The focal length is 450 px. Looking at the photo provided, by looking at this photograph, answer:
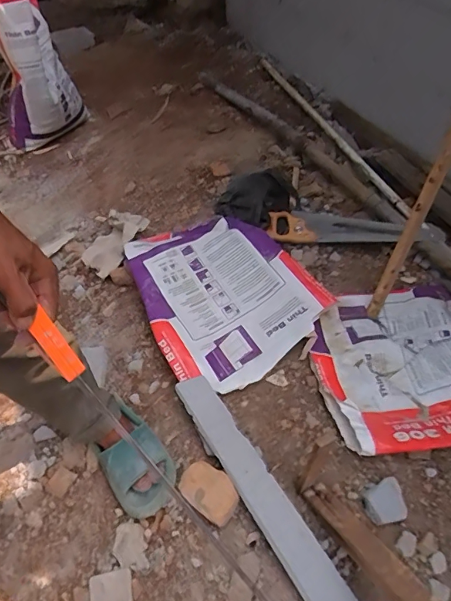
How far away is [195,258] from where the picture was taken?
1.21m

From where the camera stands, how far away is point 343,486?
0.88m

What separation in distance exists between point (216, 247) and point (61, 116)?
35.21 inches

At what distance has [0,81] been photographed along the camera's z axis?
1.90 m

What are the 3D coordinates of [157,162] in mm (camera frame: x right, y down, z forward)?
(-242, -494, 1599)

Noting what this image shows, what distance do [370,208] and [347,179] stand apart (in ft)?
0.48

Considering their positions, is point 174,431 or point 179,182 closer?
point 174,431

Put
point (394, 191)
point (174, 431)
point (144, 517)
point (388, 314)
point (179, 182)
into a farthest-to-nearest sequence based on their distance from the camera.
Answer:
point (179, 182) > point (394, 191) > point (388, 314) > point (174, 431) > point (144, 517)

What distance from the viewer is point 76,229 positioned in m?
1.43

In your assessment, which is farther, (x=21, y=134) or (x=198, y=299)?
(x=21, y=134)

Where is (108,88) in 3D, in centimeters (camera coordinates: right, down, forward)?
(-53.5, -96.6, 204.2)

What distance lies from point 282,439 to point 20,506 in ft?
1.80

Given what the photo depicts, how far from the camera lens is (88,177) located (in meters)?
1.60

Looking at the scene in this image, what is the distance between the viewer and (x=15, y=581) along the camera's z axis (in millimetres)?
827

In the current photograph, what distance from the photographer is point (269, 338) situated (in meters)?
1.08

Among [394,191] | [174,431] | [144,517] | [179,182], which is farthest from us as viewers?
[179,182]

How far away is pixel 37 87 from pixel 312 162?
97.3 cm

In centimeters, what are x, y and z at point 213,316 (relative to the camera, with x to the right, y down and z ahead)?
(-3.0, 4.1, 112.4)

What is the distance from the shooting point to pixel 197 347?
1066 millimetres

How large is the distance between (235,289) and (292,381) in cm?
28.4

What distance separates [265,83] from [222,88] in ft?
0.66

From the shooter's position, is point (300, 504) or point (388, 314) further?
point (388, 314)

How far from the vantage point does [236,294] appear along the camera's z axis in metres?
1.16
